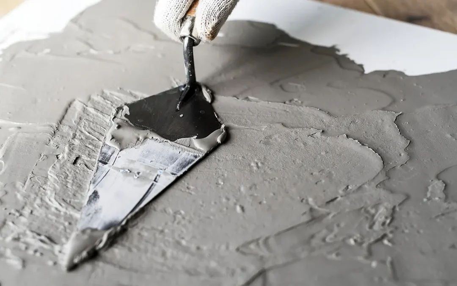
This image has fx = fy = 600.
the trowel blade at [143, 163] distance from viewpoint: 420 millimeters
